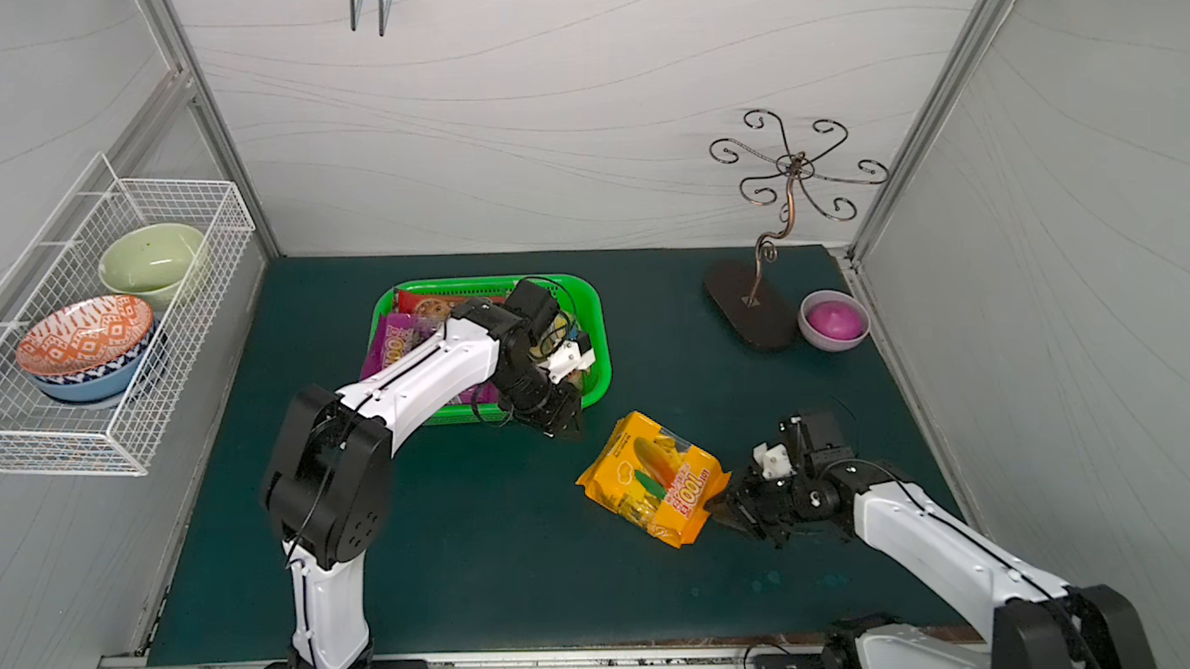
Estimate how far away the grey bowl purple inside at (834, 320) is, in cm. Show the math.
Endpoints: (797, 320), (871, 320)
Real size: about 12.4 cm
Size in the image = 871 - 797 = 74 px
Focal length: about 620 px
Depth = focal length * real size / size in the image = 620 * 12.4 / 74 = 103.9 cm
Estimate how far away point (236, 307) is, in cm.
113.4
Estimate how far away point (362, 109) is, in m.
1.030
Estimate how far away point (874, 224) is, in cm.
119.0
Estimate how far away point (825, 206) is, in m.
0.844
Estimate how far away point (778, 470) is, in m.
0.816
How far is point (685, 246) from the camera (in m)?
1.277
